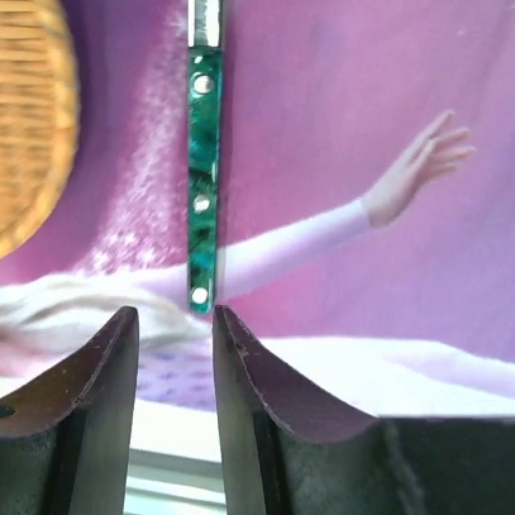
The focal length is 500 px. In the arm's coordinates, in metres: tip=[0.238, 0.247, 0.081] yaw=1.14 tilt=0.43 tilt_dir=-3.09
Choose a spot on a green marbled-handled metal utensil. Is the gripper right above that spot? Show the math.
Green marbled-handled metal utensil: pixel (208, 148)
Where the gripper would land: (207, 227)
Gap right in the picture ≈ -0.001 m
Gap up in the picture ≈ 0.034 m
Picture right, in the arm's axes = (cos(yaw), sin(yaw)) = (cos(1.14), sin(1.14)) = (0.418, 0.909)
Picture up, in the arm's axes = (-sin(yaw), cos(yaw)) = (-0.909, 0.418)
Move = gap right * picture right + gap up * picture up = -0.001 * (0.418, 0.909) + 0.034 * (-0.909, 0.418) = (-0.031, 0.013) m
Target = tip + move = (0.238, 0.247) + (-0.031, 0.013) = (0.207, 0.260) m
Length of the move = sqrt((-0.031)^2 + 0.013^2) = 0.034 m
Lined up (within 0.02 m)? 0.034 >= 0.02, so no
